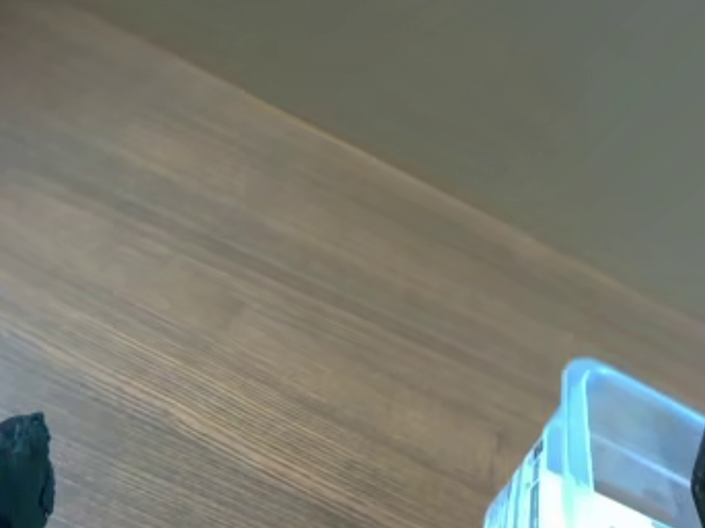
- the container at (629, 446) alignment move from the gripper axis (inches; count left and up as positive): -4.7, -6.4
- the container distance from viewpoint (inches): 12.3
